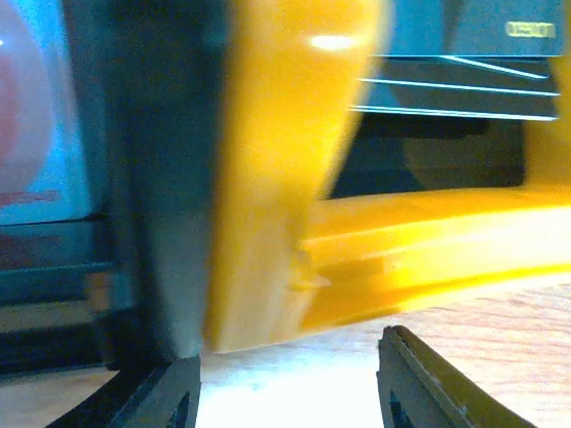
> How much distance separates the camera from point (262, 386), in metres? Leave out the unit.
0.112
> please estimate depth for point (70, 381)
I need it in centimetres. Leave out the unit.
9.6
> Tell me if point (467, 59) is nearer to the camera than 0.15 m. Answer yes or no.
yes
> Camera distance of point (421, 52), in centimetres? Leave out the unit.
9.3
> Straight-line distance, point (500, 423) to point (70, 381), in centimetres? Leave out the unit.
9.2
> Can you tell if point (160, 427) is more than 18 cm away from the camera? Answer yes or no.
no
